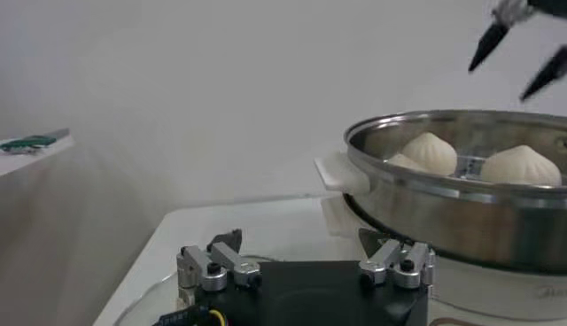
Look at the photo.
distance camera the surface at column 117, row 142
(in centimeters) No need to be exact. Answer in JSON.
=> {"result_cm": 64}
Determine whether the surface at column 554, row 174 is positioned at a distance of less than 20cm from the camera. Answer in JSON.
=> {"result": false}
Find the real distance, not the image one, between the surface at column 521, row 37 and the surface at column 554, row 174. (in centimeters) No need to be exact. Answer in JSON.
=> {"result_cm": 43}
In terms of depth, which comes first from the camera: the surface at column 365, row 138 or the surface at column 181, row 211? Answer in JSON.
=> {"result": "surface at column 365, row 138"}
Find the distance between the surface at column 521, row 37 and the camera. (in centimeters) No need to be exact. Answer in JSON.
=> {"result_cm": 59}
